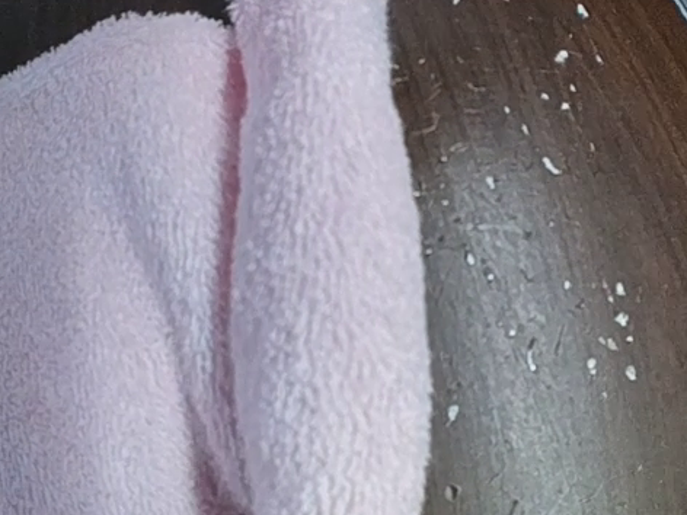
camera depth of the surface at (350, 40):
82 millimeters
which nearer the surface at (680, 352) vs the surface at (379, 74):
the surface at (379, 74)
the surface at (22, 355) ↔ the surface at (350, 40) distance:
89 millimeters
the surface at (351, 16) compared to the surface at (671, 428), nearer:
the surface at (351, 16)
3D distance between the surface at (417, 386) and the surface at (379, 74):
54 millimeters
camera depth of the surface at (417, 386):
70 millimeters
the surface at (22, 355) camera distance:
84 millimeters
